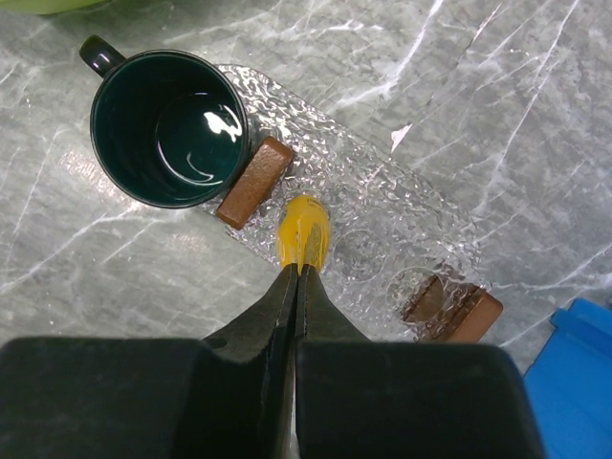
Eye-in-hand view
Query: Need depth of the point at column 219, row 256 from the camera.
Result: 31.6 cm
Query: What distance separates the point at column 551, row 147 from the point at column 582, row 207?
Result: 6.2 cm
Query: Estimate how far the point at column 327, row 39 lies from the point at column 219, row 256 in the physical scene.
Result: 19.5 cm
